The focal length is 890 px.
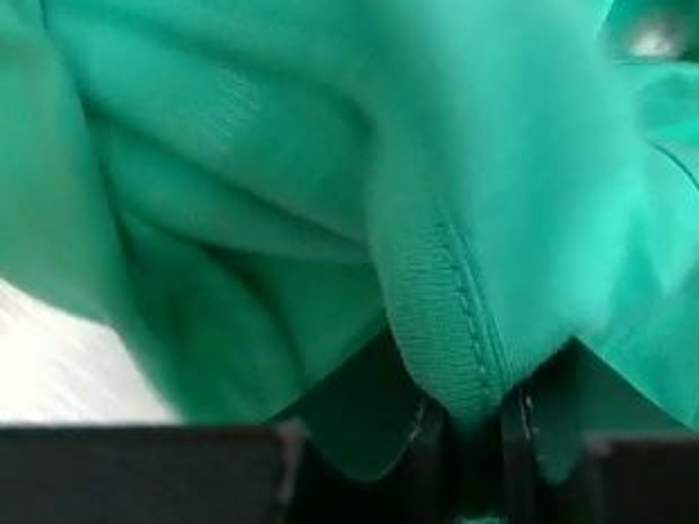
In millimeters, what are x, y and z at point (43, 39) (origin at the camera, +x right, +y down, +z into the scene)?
(-54, -40, 164)

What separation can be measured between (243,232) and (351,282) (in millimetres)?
22

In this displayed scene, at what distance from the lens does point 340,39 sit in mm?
153

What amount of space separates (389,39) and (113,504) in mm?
124

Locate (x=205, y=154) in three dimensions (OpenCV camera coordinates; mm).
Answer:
(-25, -19, 160)

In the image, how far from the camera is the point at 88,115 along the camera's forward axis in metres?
0.167

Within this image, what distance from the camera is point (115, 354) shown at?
0.207 metres

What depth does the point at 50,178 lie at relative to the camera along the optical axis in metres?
0.170

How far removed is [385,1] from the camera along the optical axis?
14.9 cm

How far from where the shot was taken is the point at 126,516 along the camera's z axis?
0.115ft

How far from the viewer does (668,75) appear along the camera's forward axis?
0.162 meters

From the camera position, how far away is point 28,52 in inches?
6.48

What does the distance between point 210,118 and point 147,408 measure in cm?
7.7

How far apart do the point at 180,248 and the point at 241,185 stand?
2.0 cm

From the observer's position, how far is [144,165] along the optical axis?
166 millimetres

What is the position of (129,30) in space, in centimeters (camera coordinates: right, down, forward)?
(-3.9, -4.2, 16.2)
